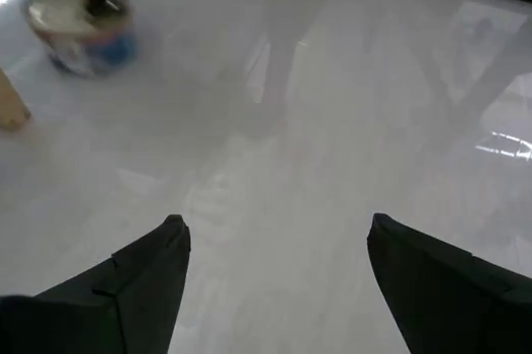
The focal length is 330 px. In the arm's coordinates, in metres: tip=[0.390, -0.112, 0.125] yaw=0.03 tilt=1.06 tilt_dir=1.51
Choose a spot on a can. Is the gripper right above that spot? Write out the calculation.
Can: at (90, 51)
Going straight down, the gripper lands at: (239, 323)
Error right in the picture ≈ -0.138 m
Error up in the picture ≈ 0.209 m
Picture right, in the arm's axes = (cos(yaw), sin(yaw)) = (cos(0.03), sin(0.03)) = (1.000, 0.030)
Picture up, in the arm's axes = (-sin(yaw), cos(yaw)) = (-0.030, 1.000)
Move = error right × picture right + error up × picture up = -0.138 × (1.000, 0.030) + 0.209 × (-0.030, 1.000) = (-0.144, 0.205) m
New position = tip + move = (0.390, -0.112) + (-0.144, 0.205) = (0.246, 0.093) m
Length of the move = √((-0.144)² + 0.205²) = 0.251 m
Lined up (within 0.02 m)? 0.251 ≥ 0.02, so no
